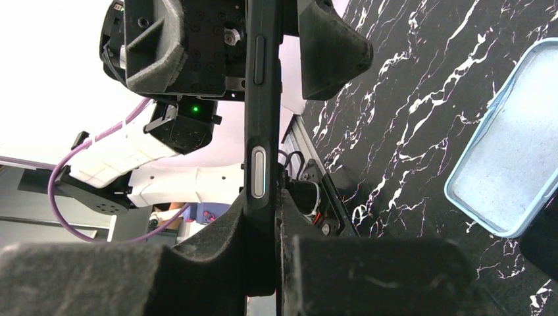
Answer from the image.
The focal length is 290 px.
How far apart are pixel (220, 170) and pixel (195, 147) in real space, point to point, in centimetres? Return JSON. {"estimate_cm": 14.6}
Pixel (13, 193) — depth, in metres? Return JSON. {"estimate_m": 2.818}
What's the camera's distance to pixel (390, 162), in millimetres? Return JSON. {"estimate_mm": 376}
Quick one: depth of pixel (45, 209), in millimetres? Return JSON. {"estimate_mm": 2844}
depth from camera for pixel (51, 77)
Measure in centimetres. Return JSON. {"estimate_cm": 62.1}
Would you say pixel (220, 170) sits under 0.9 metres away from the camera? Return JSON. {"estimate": true}
